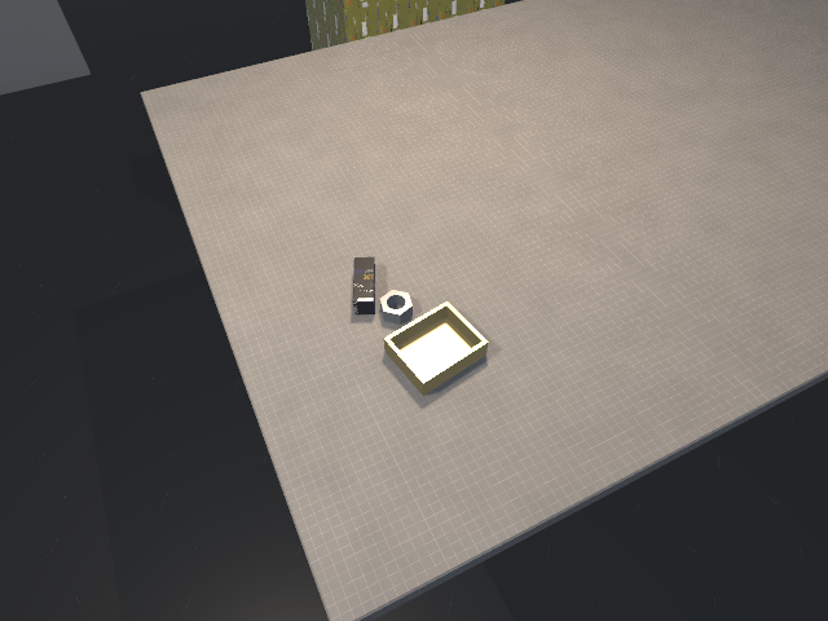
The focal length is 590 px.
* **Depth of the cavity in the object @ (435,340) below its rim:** 2.3cm
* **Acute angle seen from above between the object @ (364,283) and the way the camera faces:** 2°
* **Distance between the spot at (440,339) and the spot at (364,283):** 12.6cm
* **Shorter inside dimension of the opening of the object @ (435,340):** 7.0cm
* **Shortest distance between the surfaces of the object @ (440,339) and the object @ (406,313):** 2.3cm
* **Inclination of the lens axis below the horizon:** 51°
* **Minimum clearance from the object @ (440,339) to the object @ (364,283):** 5.6cm
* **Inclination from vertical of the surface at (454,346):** 90°
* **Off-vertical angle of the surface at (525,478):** 90°
